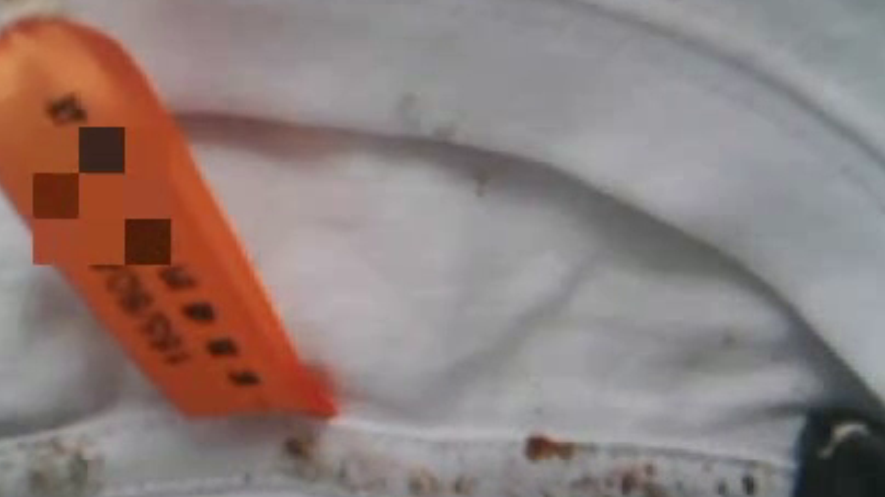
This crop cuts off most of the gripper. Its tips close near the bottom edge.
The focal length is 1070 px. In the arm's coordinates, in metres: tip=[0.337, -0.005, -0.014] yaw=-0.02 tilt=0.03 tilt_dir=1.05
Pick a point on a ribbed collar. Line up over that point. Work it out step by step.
Ribbed collar: at (412, 491)
Spot straight below the gripper: (377, 459)
Offset right in the picture ≈ 0.004 m
Offset up in the picture ≈ -0.004 m
Picture right, in the arm's axes = (cos(yaw), sin(yaw)) = (cos(-0.02), sin(-0.02)) = (1.000, -0.020)
Picture up, in the arm's axes = (-sin(yaw), cos(yaw)) = (0.020, 1.000)
Move = offset right · picture right + offset up · picture up = 0.004 · (1.000, -0.020) + (-0.004) · (0.020, 1.000) = (0.004, -0.004) m
New position = tip + move = (0.337, -0.005) + (0.004, -0.004) = (0.341, -0.009) m
Distance to move = √(0.004² + (-0.004)²) = 0.006 m
Lined up already (within 0.02 m)? 0.006 < 0.02, so yes
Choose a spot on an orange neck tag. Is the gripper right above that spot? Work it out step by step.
Orange neck tag: at (139, 228)
Spot straight below the gripper: (377, 459)
Offset right in the picture ≈ -0.024 m
Offset up in the picture ≈ 0.033 m
Picture right, in the arm's axes = (cos(yaw), sin(yaw)) = (cos(-0.02), sin(-0.02)) = (1.000, -0.020)
Picture up, in the arm's axes = (-sin(yaw), cos(yaw)) = (0.020, 1.000)
Move = offset right · picture right + offset up · picture up = -0.024 · (1.000, -0.020) + 0.033 · (0.020, 1.000) = (-0.023, 0.033) m
New position = tip + move = (0.337, -0.005) + (-0.023, 0.033) = (0.314, 0.028) m
Distance to move = √((-0.023)² + 0.033²) = 0.040 m
Lined up (within 0.02 m)? 0.040 ≥ 0.02, so no
